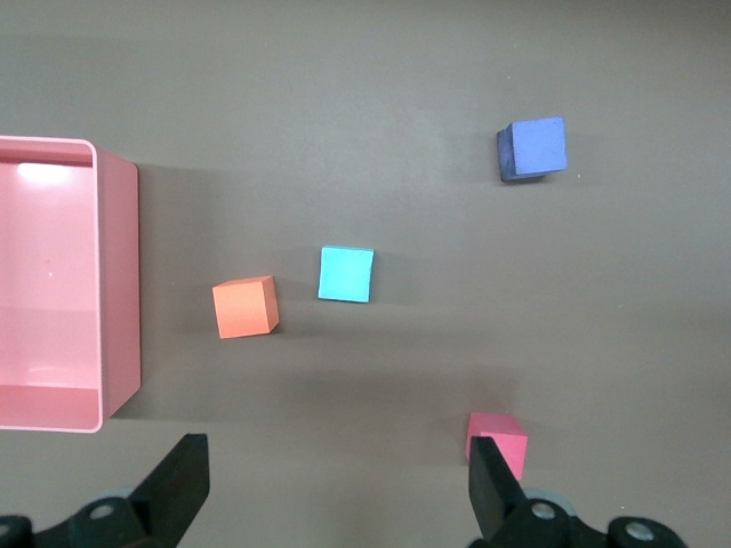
**What is the depth value of the point at (149, 429)? Tell me briefly.**
Roughly 0.599 meters from the viewpoint.

**What's the length of the vector from the point at (265, 300) to the point at (160, 259)? Tell me briefly.**
Close to 0.165 meters.

**How far off is the point at (160, 259) from whoever took this picture? Tell me briefly.**
That's 0.572 meters.

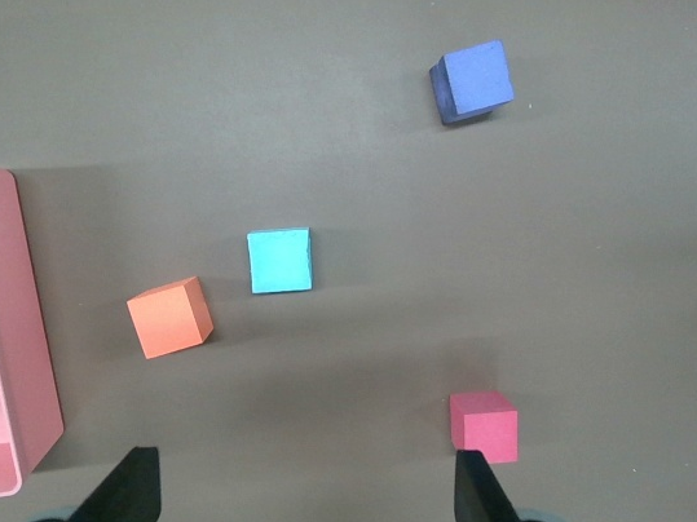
**What is the depth value of the point at (546, 256)? Tell me briefly.**
Roughly 0.576 meters from the viewpoint.

**What's the length of the vector from the point at (506, 14) to the point at (257, 458)? Tell me briefly.**
Close to 0.568 meters.

**How far off is the point at (449, 57) from whoever took this picture? Tell me briefly.**
That's 0.487 meters.

